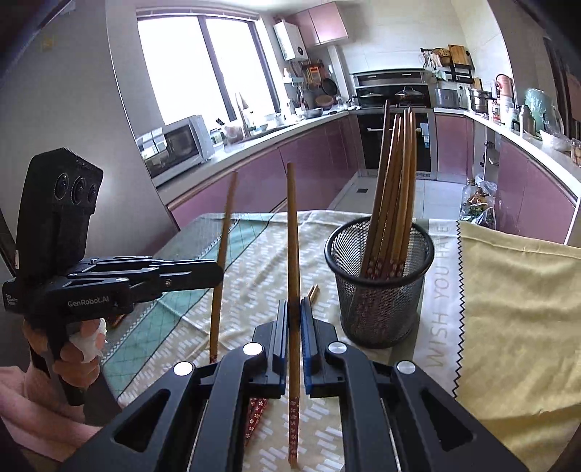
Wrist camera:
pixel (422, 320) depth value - 19.8 centimetres
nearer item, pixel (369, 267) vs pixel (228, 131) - Pixel (369, 267)
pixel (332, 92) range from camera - 224.8 centimetres
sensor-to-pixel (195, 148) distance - 90.3 centimetres
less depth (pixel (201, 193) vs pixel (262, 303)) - Pixel (262, 303)
